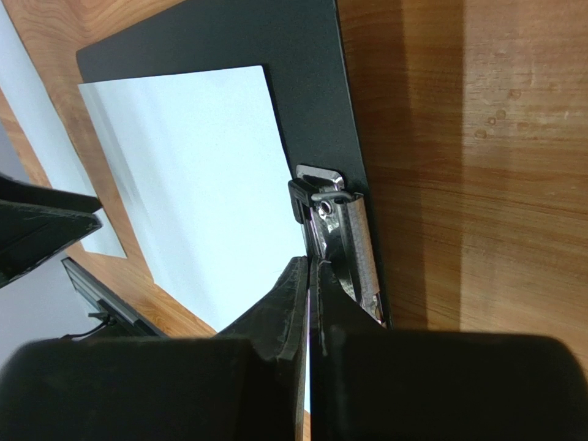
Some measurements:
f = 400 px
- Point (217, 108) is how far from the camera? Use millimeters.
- I'd estimate 203 mm.
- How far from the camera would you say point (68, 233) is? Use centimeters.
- It's roughly 33 cm from the lens.
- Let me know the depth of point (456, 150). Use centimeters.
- It's 13 cm away.
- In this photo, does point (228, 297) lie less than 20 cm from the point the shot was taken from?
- No.
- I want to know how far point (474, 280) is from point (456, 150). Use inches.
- Estimated: 2 in.
